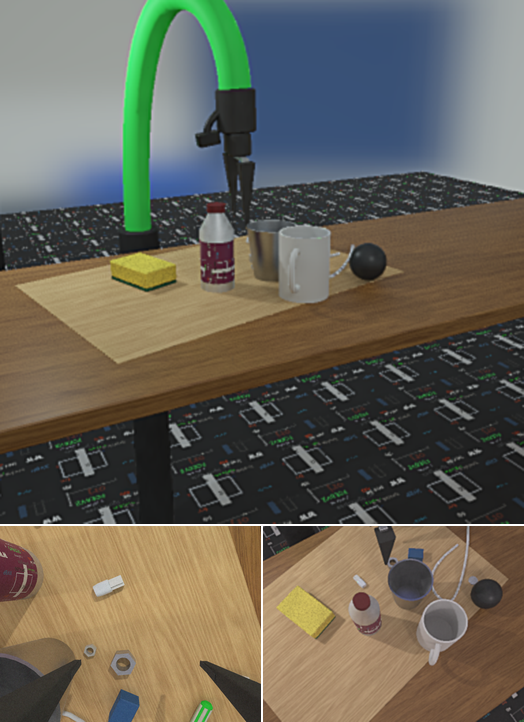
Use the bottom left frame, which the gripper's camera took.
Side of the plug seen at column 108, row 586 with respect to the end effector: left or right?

Left

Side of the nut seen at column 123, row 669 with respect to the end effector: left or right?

Left

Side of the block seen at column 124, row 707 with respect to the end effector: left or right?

Left

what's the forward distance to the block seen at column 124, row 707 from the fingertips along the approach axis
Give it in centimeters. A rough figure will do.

6 centimeters

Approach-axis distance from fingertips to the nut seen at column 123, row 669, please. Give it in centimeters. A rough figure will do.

7 centimeters

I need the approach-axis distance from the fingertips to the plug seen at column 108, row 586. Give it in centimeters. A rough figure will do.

6 centimeters

